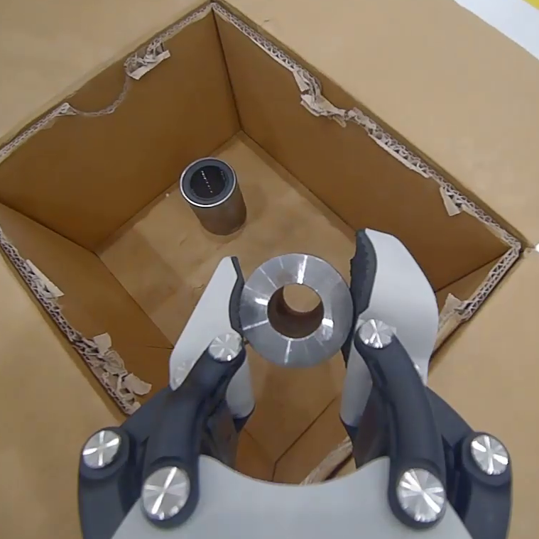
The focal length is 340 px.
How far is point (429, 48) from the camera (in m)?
0.237
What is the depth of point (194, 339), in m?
0.093
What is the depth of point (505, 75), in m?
0.230
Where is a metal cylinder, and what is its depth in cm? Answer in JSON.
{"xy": [208, 184], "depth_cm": 32.9}
